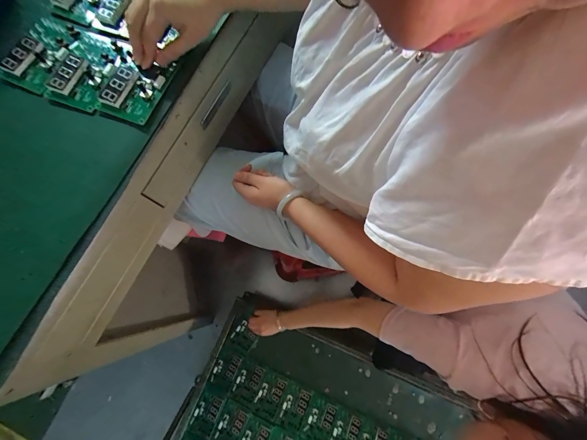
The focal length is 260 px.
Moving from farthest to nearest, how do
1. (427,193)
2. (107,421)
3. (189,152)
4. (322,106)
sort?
(107,421) > (189,152) > (322,106) > (427,193)

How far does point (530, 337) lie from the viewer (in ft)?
1.500

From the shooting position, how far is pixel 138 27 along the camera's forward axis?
332 millimetres

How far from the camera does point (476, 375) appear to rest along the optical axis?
0.459 meters

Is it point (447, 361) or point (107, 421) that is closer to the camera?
point (447, 361)

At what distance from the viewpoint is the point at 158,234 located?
46.7 centimetres

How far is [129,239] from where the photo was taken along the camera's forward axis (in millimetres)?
408

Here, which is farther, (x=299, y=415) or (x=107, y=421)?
(x=107, y=421)

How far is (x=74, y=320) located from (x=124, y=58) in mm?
381

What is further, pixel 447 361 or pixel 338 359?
pixel 338 359

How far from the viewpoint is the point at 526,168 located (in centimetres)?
12.5

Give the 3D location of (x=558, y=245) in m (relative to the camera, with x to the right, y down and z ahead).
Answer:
(0.135, 0.013, 0.133)

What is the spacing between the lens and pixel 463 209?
5.95 inches

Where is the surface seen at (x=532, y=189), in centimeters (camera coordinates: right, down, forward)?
(11.5, -1.4, 12.6)

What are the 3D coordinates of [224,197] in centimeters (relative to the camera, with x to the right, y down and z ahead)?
(-14.6, -4.7, 55.5)

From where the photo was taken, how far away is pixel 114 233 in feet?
1.225

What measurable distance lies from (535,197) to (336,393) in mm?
831

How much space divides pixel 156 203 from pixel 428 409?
913mm

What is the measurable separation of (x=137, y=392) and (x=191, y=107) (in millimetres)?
1064

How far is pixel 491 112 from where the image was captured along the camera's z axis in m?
0.124

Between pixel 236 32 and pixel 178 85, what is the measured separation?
14.7cm

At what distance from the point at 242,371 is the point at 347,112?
0.813 m

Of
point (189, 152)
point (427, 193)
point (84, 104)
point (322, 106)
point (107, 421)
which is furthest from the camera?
point (107, 421)
